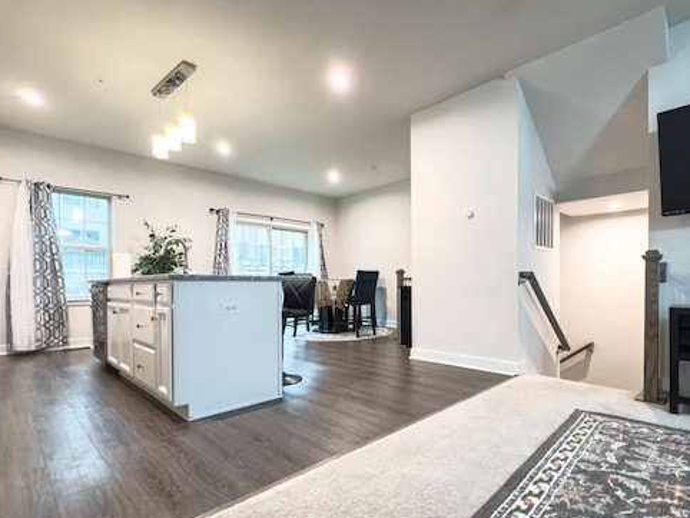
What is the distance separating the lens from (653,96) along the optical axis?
272 cm

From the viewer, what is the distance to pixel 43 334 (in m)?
4.94

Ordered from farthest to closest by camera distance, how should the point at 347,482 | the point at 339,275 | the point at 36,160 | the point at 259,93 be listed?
the point at 339,275 > the point at 36,160 > the point at 259,93 > the point at 347,482

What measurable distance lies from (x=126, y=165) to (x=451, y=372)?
552cm

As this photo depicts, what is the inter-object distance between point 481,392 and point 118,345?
3084mm

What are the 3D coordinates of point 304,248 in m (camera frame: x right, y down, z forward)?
(-0.82, -0.18, 8.04)

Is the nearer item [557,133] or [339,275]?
[557,133]

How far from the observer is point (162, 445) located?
1.96m

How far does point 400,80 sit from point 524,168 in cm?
145

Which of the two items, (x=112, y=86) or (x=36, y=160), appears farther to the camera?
(x=36, y=160)

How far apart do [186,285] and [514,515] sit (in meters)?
2.10

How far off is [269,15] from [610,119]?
3.03 meters

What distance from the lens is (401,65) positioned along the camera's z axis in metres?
3.36

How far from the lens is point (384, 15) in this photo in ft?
9.07

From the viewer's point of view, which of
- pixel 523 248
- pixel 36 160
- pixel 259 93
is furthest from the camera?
pixel 36 160

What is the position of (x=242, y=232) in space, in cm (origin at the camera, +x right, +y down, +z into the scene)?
(-187, -45, 717)

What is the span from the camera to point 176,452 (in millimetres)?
1866

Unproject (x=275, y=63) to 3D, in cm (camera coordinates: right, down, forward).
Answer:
(-58, -169, 343)

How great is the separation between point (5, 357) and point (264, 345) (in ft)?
13.2

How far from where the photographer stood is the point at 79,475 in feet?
5.47

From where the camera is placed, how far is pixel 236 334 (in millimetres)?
2535

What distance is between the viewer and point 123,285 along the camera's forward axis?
10.5 feet

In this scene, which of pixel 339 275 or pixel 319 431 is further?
pixel 339 275
